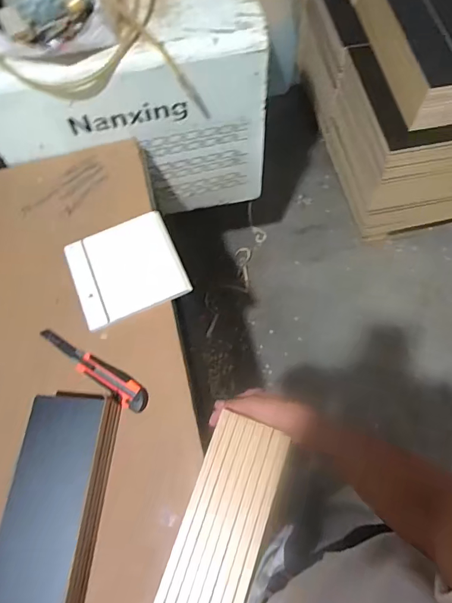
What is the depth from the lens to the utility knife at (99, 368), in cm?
70.0
